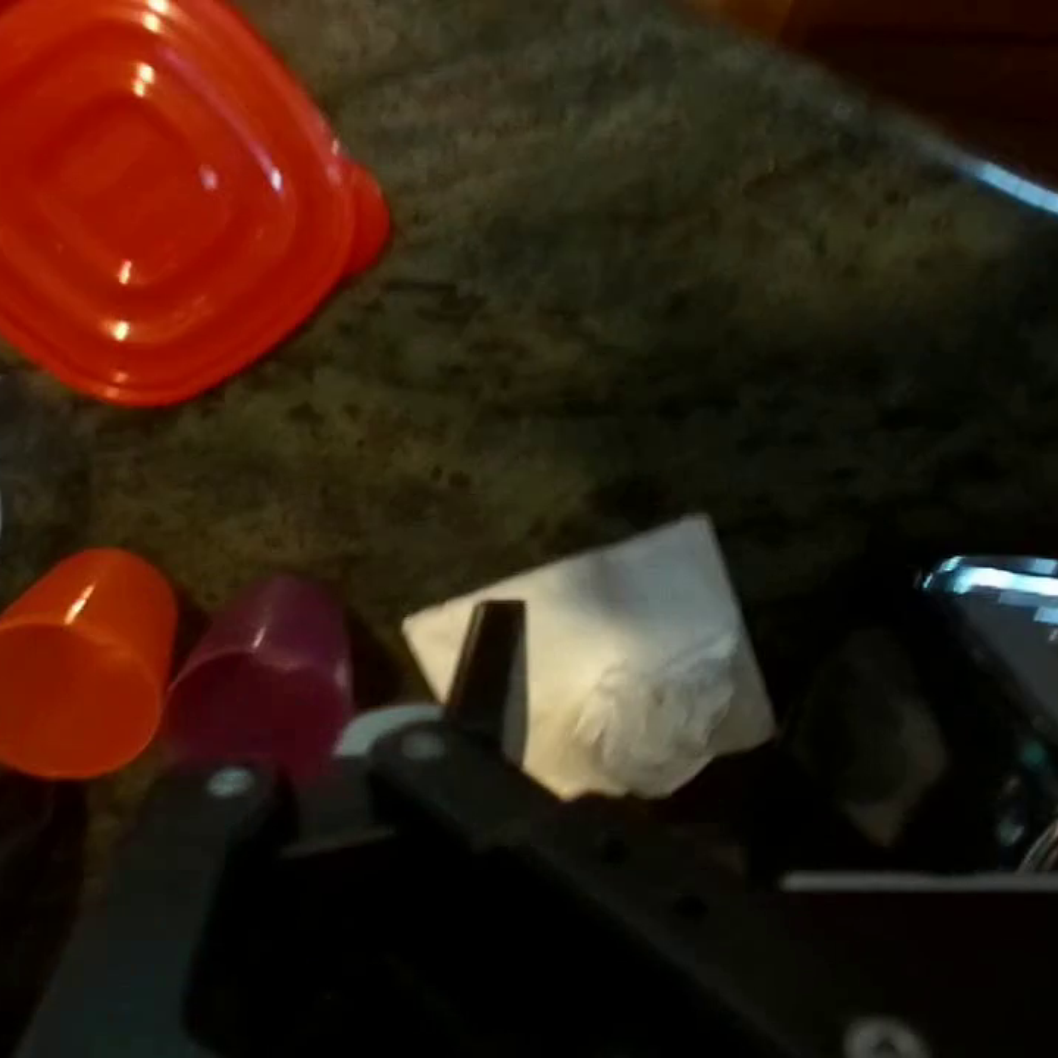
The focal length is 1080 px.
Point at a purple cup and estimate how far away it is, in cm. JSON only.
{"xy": [266, 667], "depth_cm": 43.3}
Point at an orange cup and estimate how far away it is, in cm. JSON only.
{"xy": [65, 667], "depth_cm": 47.7}
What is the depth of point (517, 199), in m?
0.45
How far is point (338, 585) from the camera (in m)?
0.51
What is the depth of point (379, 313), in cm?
46.0
